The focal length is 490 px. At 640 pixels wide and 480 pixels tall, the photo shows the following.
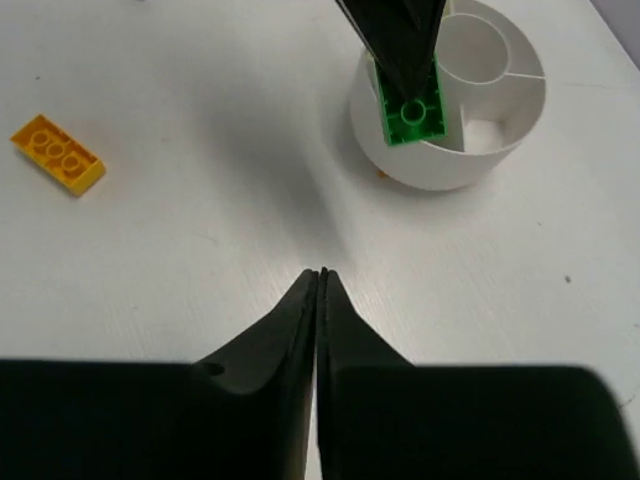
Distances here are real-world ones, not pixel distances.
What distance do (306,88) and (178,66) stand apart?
0.118 m

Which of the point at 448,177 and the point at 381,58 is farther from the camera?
the point at 448,177

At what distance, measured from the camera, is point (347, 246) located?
1.360ft

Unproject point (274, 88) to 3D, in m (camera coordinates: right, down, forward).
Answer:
(-0.043, -0.141, 0.450)

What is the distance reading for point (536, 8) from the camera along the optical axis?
1.710 ft

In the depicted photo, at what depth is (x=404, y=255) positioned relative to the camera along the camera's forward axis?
1.372 feet

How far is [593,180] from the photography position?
46.5 cm

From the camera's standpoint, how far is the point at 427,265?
418 millimetres

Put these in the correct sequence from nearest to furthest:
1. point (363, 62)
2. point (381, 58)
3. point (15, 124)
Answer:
point (381, 58), point (363, 62), point (15, 124)

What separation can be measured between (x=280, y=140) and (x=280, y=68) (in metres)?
0.076

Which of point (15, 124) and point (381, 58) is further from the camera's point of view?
point (15, 124)

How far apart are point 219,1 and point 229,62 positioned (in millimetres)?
71

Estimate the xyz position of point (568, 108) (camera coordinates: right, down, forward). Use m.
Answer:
(0.258, -0.137, 0.486)

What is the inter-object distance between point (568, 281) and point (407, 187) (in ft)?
0.556

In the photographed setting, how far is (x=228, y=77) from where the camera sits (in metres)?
0.448

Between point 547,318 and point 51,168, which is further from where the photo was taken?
point 547,318

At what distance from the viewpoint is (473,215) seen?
1.436 feet

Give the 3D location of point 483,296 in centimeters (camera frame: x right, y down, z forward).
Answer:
(14.2, 4.9, 41.6)

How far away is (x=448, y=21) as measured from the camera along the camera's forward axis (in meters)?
0.352

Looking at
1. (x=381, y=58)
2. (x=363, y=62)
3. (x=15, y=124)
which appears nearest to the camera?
(x=381, y=58)

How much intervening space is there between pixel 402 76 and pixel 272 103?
0.769ft

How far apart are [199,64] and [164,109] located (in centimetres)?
5.6

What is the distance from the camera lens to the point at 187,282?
39.0cm
